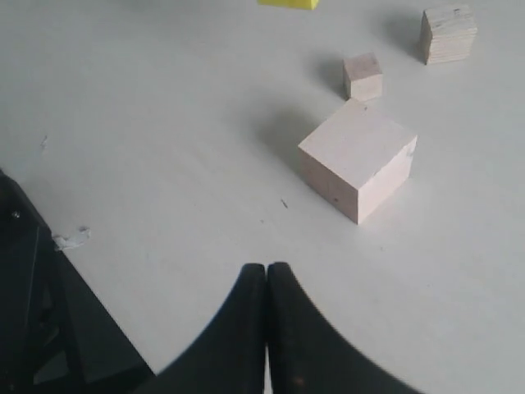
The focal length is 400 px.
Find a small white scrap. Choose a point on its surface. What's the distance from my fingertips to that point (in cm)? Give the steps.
Where the fingertips would meet: at (266, 294), depth ~ 12.0 cm
Small white scrap: at (70, 238), depth ~ 49.5 cm
Forward = object depth - fingertip depth = 49.5 - 12.0 = 37.5 cm
Right of the fingertips ~ -23.4 cm
Down from the fingertips ~ 3.6 cm
Distance = sqrt(forward**2 + right**2 + down**2) = sqrt(37.5**2 + (-23.4)**2 + 3.6**2) = 44.3 cm
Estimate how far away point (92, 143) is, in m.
0.569
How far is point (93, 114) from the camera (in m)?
0.599
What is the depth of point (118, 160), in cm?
54.3
